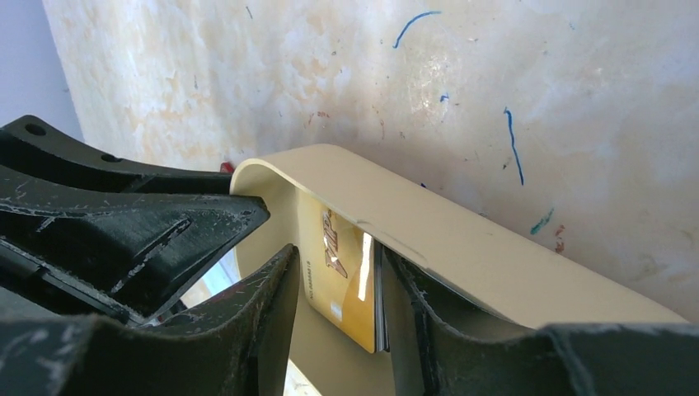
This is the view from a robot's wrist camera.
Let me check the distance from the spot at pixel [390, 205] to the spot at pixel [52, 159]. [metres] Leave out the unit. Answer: 0.157
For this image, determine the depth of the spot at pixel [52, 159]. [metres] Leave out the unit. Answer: 0.161
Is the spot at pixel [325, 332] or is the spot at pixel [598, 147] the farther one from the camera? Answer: spot at pixel [325, 332]
